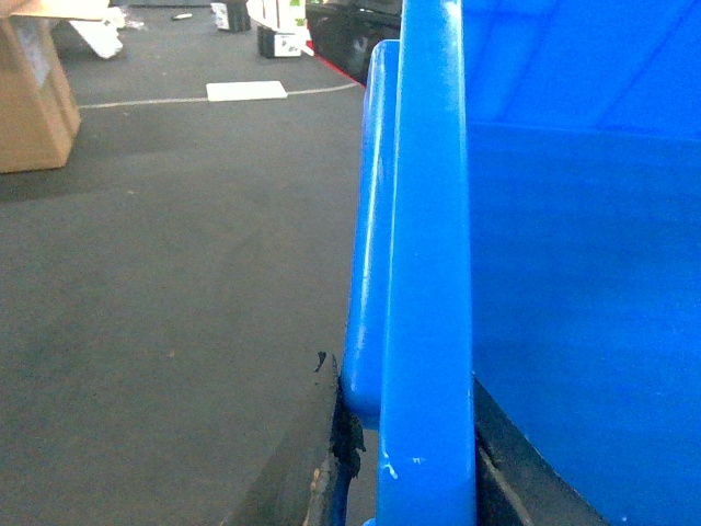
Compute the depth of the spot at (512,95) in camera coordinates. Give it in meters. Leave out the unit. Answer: 0.273
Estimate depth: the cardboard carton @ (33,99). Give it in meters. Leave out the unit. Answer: 0.777
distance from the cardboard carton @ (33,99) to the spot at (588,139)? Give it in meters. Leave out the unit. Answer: 0.904
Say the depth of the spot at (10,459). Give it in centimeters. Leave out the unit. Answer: 38.2
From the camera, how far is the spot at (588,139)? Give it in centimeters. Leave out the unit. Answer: 29.8
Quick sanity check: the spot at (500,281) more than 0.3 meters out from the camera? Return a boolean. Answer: false
